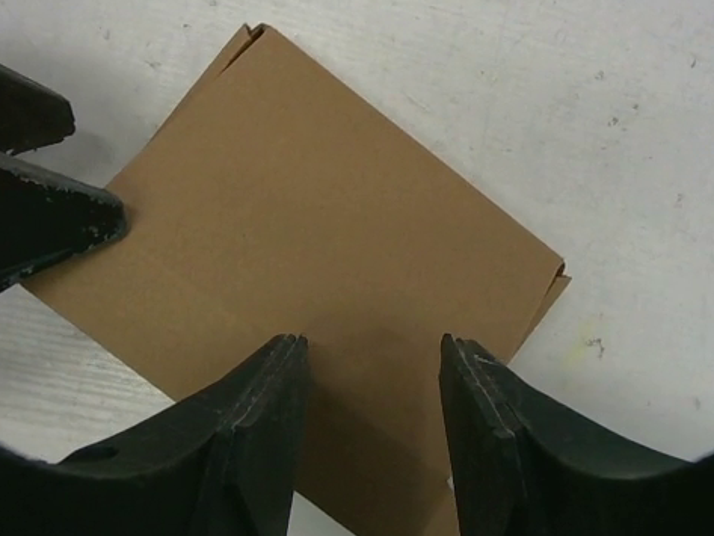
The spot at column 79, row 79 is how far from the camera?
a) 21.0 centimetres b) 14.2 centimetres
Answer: a
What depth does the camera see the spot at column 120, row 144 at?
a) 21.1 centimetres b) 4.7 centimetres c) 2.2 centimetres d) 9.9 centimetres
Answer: a
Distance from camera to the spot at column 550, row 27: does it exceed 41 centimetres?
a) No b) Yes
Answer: a
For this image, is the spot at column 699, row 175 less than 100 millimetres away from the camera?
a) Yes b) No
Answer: b
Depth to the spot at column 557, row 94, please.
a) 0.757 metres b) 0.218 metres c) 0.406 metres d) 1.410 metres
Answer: b
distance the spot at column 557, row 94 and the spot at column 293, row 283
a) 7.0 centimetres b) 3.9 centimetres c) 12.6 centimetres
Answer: c
